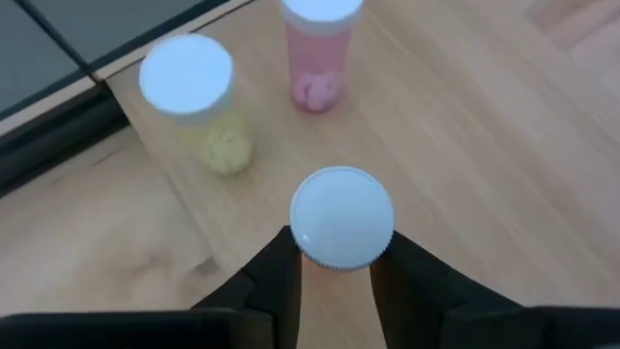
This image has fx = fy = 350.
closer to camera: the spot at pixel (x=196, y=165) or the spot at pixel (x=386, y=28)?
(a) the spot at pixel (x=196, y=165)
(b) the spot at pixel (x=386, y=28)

a

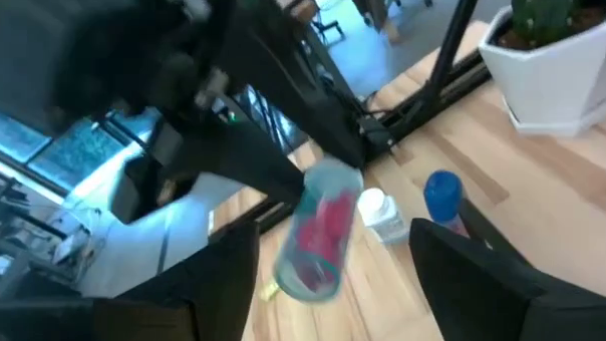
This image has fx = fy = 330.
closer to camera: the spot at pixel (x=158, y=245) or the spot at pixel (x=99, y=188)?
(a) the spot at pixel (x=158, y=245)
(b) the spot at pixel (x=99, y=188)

a

